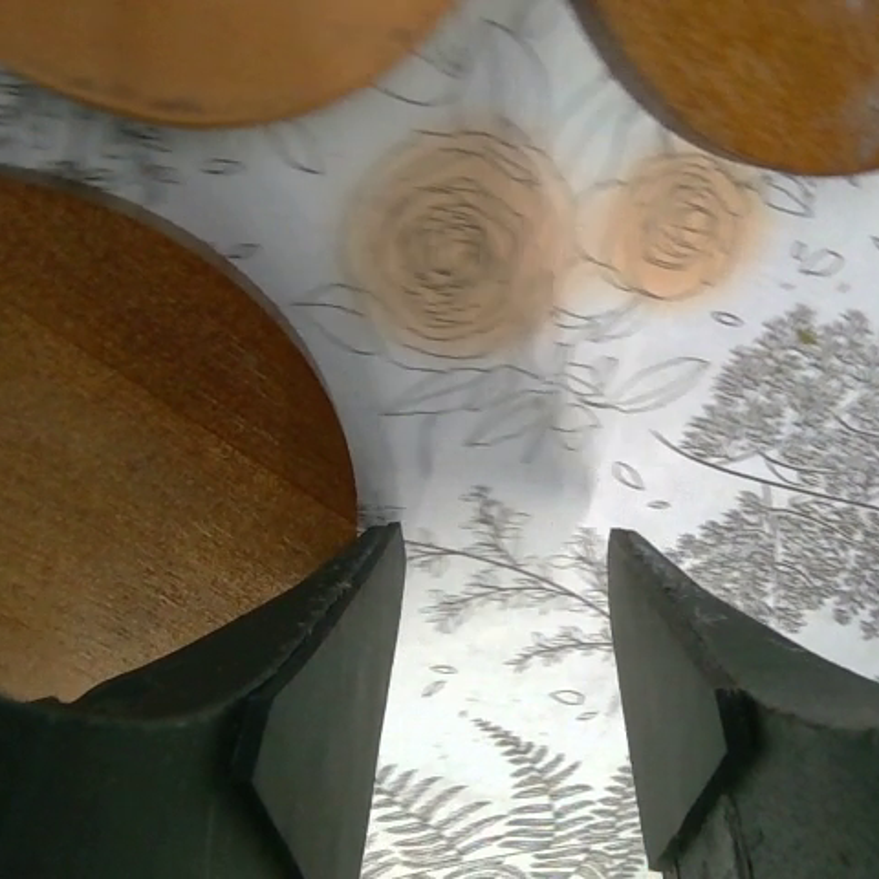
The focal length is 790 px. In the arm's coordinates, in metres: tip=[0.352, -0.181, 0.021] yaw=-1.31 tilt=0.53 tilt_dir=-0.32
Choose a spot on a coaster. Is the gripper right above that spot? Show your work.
Coaster: at (43, 466)
Where the gripper would land: (485, 520)
Gap right in the picture ≈ -0.072 m
Gap up in the picture ≈ 0.028 m
Picture right, in the arm's axes = (cos(yaw), sin(yaw)) = (cos(-1.31), sin(-1.31)) = (0.258, -0.966)
Picture up, in the arm's axes = (-sin(yaw), cos(yaw)) = (0.966, 0.258)
Move = gap right × picture right + gap up × picture up = -0.072 × (0.258, -0.966) + 0.028 × (0.966, 0.258) = (0.008, 0.077) m
New position = tip + move = (0.352, -0.181) + (0.008, 0.077) = (0.360, -0.104) m
Distance to move = √(0.008² + 0.077²) = 0.077 m
Lined up (within 0.02 m)? 0.077 ≥ 0.02, so no
